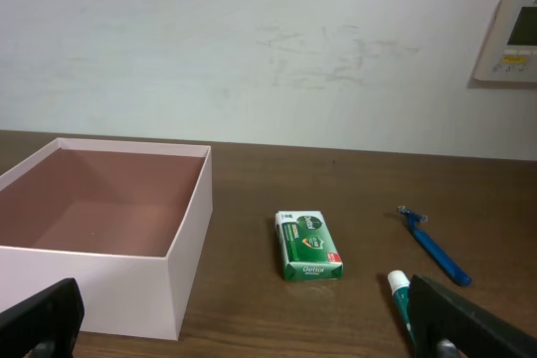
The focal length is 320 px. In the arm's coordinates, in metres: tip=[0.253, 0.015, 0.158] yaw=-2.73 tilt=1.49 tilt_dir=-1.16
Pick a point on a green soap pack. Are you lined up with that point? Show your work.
Green soap pack: pixel (311, 258)
Spot straight below the gripper: below the image
Offset right in the image: about 0.076 m
Offset up in the image: about 0.172 m
Image right, in the arm's axes = (cos(yaw), sin(yaw)) = (cos(-2.73), sin(-2.73)) = (-0.916, -0.400)
Image up, in the arm's axes = (-sin(yaw), cos(yaw)) = (0.400, -0.916)
Move = offset right * image right + offset up * image up = 0.076 * (-0.916, -0.400) + 0.172 * (0.400, -0.916) = (-0.001, -0.188) m
Goal = tip + move = (0.253, 0.015) + (-0.001, -0.188) = (0.252, -0.173) m
Distance to move = sqrt((-0.001)^2 + (-0.188)^2) = 0.188 m
Lined up (within 0.02 m)? 0.188 >= 0.02, so no
